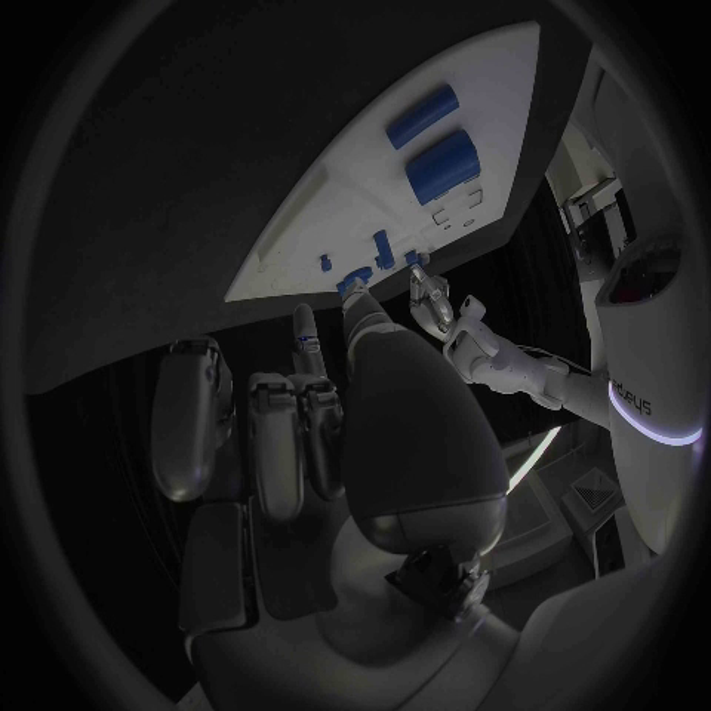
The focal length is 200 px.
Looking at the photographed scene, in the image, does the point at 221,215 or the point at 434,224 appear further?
the point at 434,224

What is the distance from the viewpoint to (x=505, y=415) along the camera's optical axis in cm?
111.3

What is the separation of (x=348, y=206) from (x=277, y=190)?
0.06m

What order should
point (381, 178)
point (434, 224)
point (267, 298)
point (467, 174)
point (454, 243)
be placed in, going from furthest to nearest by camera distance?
point (454, 243), point (267, 298), point (434, 224), point (381, 178), point (467, 174)

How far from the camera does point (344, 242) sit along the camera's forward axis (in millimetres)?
224

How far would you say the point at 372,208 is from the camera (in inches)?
7.01

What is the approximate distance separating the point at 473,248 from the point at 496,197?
0.32 m

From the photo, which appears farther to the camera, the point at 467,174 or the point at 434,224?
the point at 434,224

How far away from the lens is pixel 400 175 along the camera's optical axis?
15.7 cm

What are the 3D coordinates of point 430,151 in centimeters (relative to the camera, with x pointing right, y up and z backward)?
(6.8, 13.9, -12.7)

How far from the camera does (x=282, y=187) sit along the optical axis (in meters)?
0.14

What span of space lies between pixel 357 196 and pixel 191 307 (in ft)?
0.84

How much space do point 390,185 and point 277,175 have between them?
0.355ft

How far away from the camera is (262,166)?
0.366 ft

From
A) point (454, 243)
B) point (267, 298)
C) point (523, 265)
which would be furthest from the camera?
point (523, 265)

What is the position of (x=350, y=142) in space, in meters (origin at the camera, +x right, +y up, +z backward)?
(0.000, 0.121, -0.111)

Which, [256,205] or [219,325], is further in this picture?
[219,325]

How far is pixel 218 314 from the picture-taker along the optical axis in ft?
0.98

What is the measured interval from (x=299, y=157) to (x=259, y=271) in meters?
0.14

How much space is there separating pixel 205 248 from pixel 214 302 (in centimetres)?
12.4

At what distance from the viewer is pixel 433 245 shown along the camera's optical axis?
14.54 inches

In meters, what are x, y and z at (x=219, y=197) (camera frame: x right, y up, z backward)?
(-0.101, 0.098, -0.116)

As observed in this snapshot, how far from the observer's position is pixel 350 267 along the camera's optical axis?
343 millimetres
